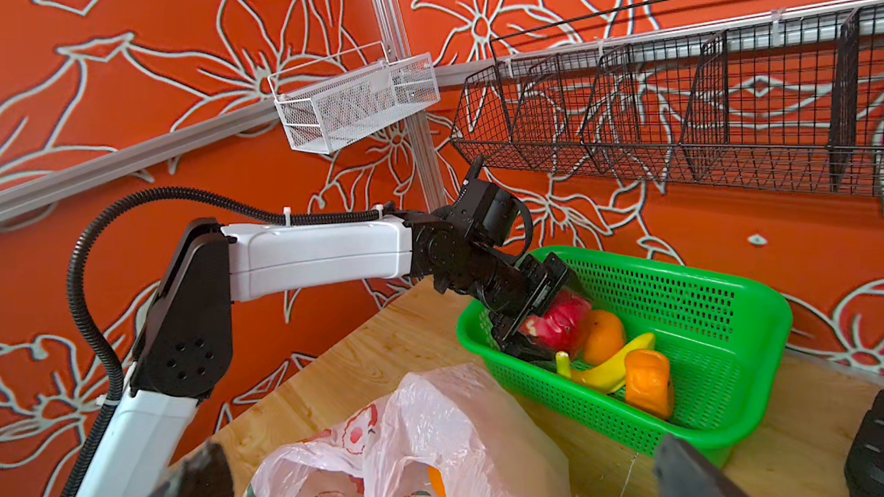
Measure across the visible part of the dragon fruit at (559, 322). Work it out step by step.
Real span ≈ 7.6 cm
Opposite edges: (544, 347), (577, 295)
Span in pixels = √((577 - 544)² + (347 - 295)²) = 62 px
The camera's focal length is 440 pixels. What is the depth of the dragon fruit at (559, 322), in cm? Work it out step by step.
Depth = focal length × real span / span in pixels = 440 × 7.6 / 62 = 53.9 cm
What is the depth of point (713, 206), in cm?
60.5
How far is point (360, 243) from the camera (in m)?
0.438
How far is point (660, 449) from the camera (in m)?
0.094
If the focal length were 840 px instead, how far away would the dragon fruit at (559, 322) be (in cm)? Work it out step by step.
Depth = focal length × real span / span in pixels = 840 × 7.6 / 62 = 103.0 cm
